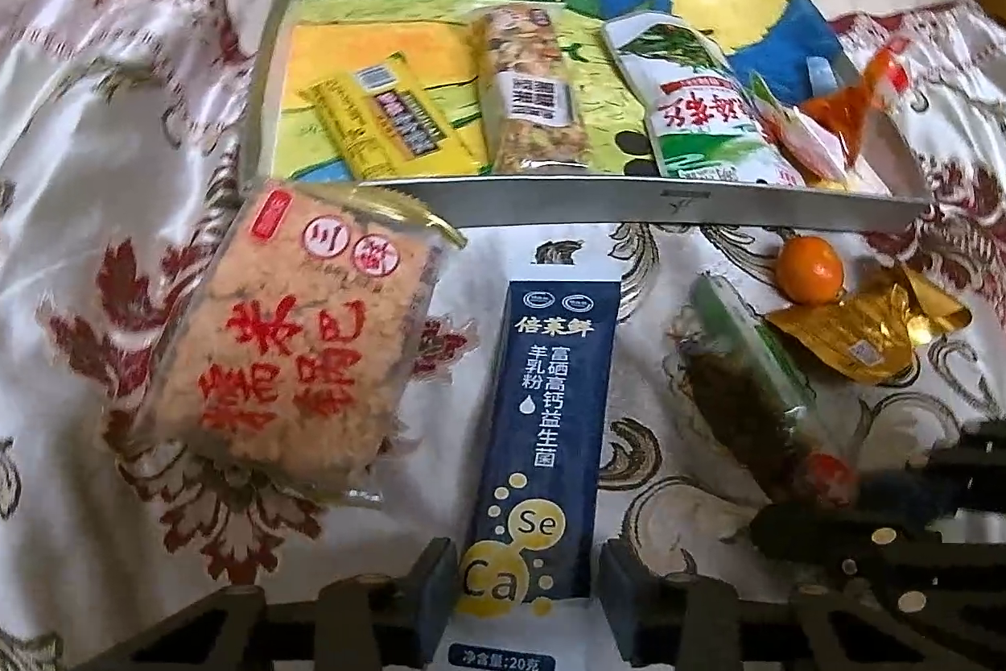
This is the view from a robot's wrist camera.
Prompt: Looking at the picture, what's the actual width of the dark blue stick packet? Use mm. Just the number.
Response: 33

Prompt: The dark blue stick packet is how far from the camera? Use mm. Just the number.
Response: 165

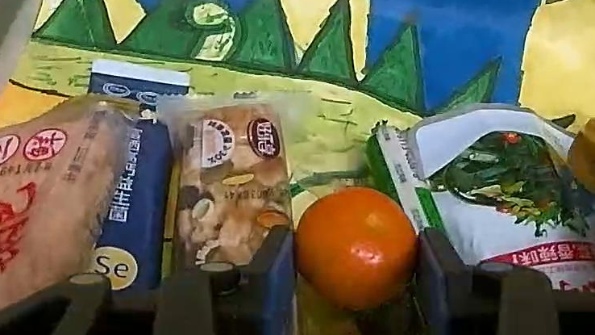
Prompt: Looking at the picture, what's the actual width of the small orange? Use mm. Just the number.
Response: 31

Prompt: The small orange is how far from the camera? Use mm. Just the number.
Response: 142

